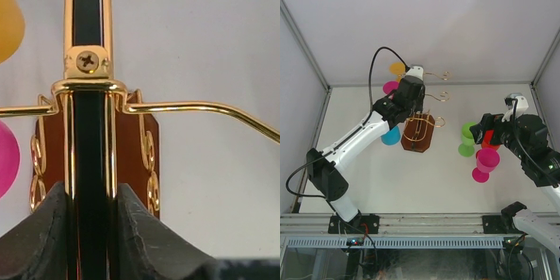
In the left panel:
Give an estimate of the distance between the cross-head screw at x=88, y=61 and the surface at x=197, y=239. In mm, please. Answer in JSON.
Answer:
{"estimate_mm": 324}
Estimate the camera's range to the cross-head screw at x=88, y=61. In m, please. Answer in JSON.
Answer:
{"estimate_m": 0.125}
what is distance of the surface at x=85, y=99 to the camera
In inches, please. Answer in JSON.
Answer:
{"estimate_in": 4.9}
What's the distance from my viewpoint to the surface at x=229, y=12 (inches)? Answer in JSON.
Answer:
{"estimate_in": 18.6}
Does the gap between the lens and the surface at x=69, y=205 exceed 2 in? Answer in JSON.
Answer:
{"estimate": true}
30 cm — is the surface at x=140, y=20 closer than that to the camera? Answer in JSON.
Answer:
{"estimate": false}
